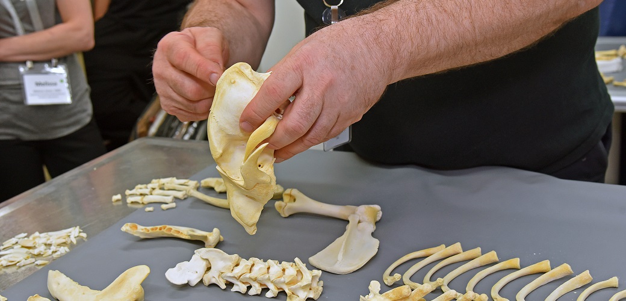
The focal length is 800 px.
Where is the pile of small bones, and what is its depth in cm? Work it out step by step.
Pixel: (158, 192)
Endpoints: (111, 200), (198, 185)
Span in pixels = sqrt((198 - 111)^2 + (200 - 185)^2) = 88 px
Actual span ≈ 13.6 cm
Distance = focal length * actual span / span in pixels = 800 * 13.6 / 88 = 123.6 cm
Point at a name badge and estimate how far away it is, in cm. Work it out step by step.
Pixel: (46, 83)
Endpoints: (19, 72), (71, 94)
Span in pixels = sqrt((71 - 19)^2 + (94 - 72)^2) = 56 px
Actual span ≈ 11.0 cm
Distance = focal length * actual span / span in pixels = 800 * 11.0 / 56 = 157.1 cm
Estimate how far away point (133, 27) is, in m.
2.10
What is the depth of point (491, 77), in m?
1.15
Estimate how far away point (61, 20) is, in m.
1.61
